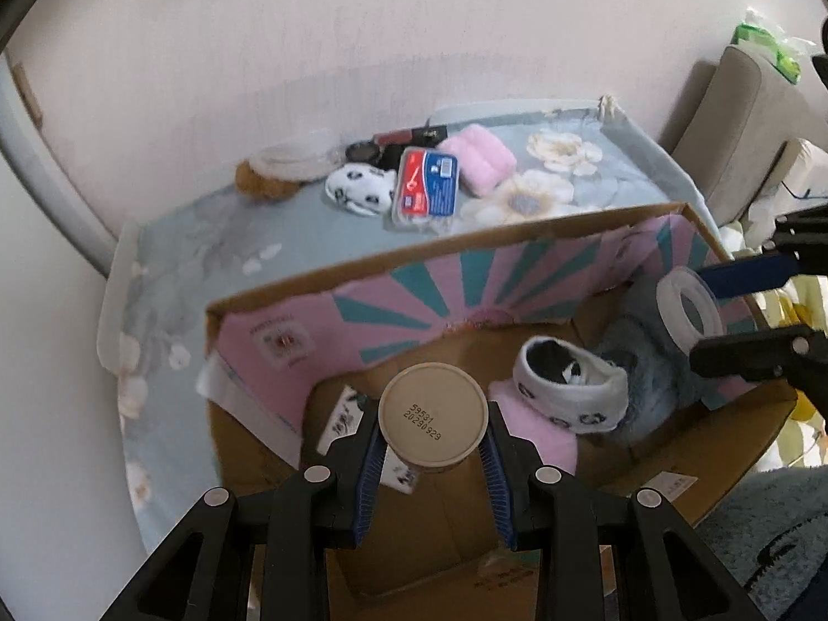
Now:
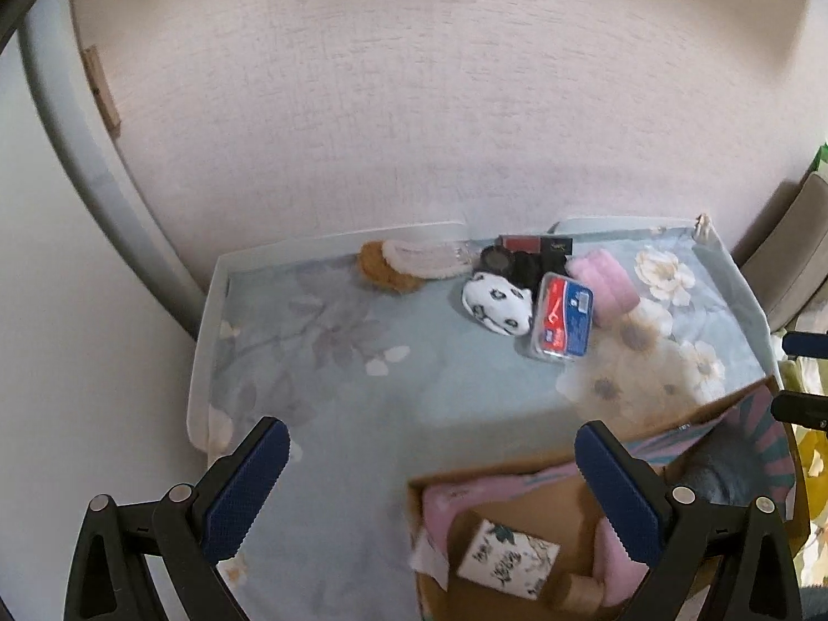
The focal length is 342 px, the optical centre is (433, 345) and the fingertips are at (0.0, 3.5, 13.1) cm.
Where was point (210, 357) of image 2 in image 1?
[122, 294]
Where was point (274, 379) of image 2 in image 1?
[171, 299]
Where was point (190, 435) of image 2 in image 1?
[104, 362]
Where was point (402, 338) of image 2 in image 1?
[275, 238]
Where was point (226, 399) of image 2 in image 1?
[135, 326]
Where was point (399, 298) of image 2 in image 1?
[275, 205]
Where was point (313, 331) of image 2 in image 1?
[203, 250]
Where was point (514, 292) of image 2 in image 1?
[373, 172]
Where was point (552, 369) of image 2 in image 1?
[422, 238]
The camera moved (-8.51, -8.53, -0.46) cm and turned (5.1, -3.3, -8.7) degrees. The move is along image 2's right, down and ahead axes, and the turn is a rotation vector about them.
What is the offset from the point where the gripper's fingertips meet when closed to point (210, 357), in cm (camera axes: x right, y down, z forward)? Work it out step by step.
Same point in image 1: (122, 294)
Lens distortion: too large to triangulate
Depth ≈ 26.4 cm
Right of the camera ≈ -20.4 cm
Down from the camera ≈ 1.1 cm
From the fingertips = (right, down, depth) − fingertips = (-20.4, 1.1, 26.4) − (0.0, 3.5, 13.1) = (-20.4, -2.4, 13.3) cm
Would the fingertips close on that exact spot? no
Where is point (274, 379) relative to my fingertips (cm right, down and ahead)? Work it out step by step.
Same point in image 1: (171, 299)
Lens distortion: too large to triangulate
Depth ≈ 26.8 cm
Right of the camera ≈ -13.6 cm
Down from the camera ≈ 2.9 cm
From the fingertips = (right, down, depth) − fingertips = (-13.6, 2.9, 26.8) − (0.0, 3.5, 13.1) = (-13.6, -0.6, 13.7) cm
Would the fingertips close on that exact spot? no
